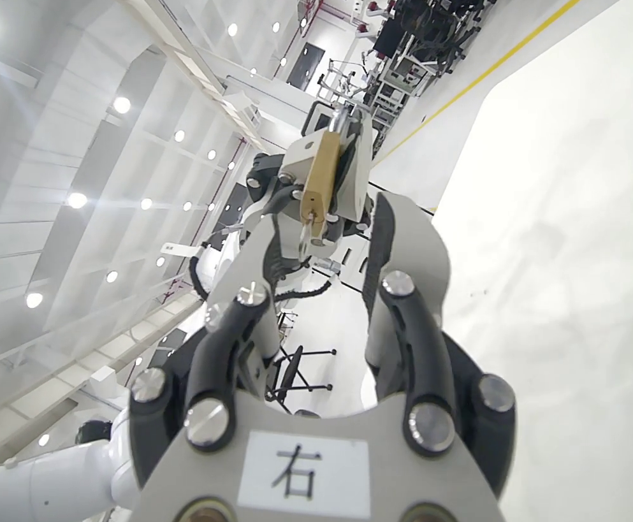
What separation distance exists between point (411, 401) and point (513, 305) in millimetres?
280

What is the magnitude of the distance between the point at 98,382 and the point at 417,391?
18.906 feet

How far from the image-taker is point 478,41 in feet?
10.172

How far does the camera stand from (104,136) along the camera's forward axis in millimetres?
3661

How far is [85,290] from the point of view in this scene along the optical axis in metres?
4.460

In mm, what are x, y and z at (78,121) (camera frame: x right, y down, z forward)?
(-2777, -1601, 3181)

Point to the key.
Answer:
[308, 230]

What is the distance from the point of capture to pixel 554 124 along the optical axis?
316mm

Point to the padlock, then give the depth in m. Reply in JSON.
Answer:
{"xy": [323, 168], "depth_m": 0.129}

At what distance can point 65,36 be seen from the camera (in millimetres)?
2742

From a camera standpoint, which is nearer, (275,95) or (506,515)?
(506,515)

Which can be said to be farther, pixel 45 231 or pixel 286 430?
pixel 45 231

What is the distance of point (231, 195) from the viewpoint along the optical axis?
260.37 inches

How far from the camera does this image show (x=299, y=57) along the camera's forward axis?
6.155 meters

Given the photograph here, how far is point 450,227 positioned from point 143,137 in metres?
4.984

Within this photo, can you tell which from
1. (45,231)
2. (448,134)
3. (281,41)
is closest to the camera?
(448,134)

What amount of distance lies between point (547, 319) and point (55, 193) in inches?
179.85

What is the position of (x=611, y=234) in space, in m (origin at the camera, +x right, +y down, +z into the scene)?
(0.217, -0.018, 0.216)

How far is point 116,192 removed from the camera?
13.826 feet
